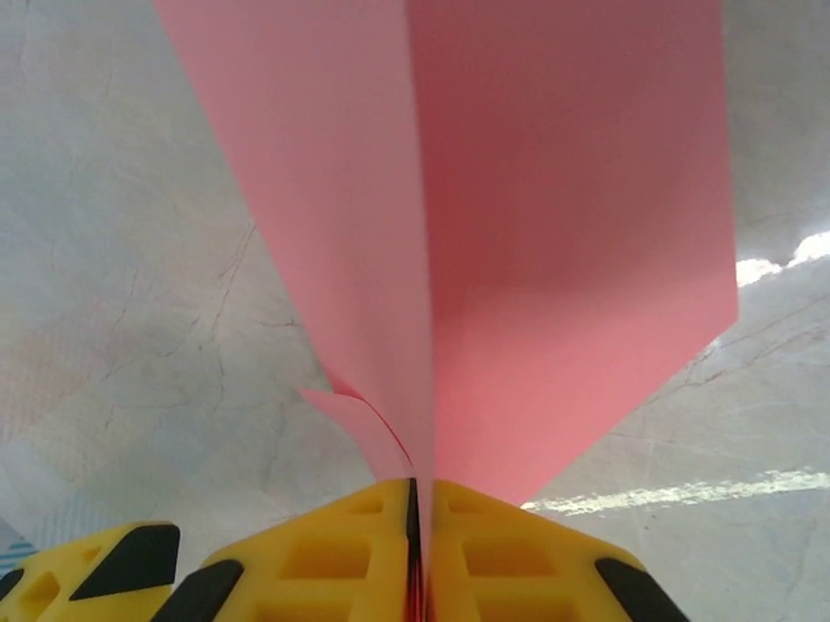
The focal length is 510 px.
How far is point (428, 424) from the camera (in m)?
0.15
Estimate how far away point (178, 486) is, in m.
0.26
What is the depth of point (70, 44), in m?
0.13
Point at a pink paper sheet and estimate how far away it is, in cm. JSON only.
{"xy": [528, 149], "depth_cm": 9.9}
